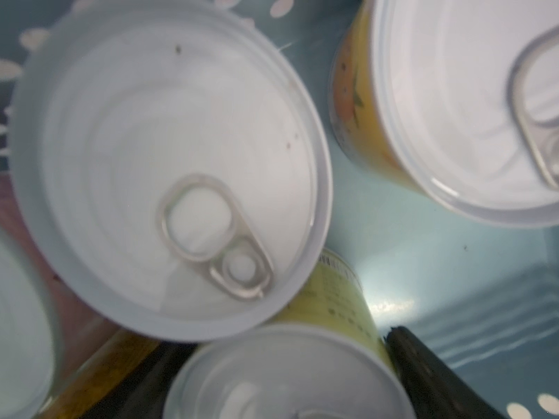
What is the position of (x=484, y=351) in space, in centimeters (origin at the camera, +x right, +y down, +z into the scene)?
(11.6, 7.5, 12.6)

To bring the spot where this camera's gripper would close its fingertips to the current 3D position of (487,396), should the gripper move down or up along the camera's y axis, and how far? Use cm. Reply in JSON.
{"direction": "down", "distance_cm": 4.2}

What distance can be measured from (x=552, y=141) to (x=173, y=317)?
0.101 m

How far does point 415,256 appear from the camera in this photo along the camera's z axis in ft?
0.389

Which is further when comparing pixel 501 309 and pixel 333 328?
pixel 501 309

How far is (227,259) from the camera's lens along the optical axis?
6.2 centimetres

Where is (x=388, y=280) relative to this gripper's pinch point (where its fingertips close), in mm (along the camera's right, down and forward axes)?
(52, -13, 27)

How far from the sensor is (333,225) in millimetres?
119

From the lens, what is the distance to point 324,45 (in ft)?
0.319

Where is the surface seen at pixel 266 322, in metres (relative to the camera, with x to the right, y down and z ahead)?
(-0.003, 0.029, 0.065)

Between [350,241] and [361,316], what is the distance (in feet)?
0.140

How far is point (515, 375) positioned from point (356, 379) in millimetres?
123

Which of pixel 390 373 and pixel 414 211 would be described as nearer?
pixel 390 373

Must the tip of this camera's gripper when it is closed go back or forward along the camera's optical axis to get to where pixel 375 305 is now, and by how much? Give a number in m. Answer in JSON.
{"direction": "forward", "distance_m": 0.031}

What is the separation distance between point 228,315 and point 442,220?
0.109m

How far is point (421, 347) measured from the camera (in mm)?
78

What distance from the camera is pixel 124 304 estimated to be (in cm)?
6.8

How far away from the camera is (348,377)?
0.213 ft

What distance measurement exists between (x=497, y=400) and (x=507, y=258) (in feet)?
0.222

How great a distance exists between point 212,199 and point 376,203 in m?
0.086

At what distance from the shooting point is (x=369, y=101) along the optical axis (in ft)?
0.169

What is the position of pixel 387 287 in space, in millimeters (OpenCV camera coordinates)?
(59, 40, 124)

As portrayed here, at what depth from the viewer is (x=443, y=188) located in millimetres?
52

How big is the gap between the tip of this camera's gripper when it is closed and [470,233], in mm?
100

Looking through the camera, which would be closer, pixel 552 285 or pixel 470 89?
pixel 470 89
